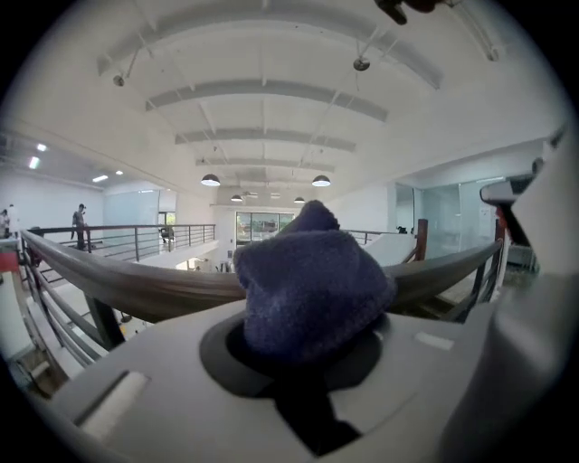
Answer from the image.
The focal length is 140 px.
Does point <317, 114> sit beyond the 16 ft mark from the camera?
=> No.
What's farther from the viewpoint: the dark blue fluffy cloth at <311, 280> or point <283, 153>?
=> point <283, 153>
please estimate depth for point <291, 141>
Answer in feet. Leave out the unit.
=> 8.5
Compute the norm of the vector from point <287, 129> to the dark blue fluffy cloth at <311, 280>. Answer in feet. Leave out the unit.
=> 10.5
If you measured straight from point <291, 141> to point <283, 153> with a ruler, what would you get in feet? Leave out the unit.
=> 2.4
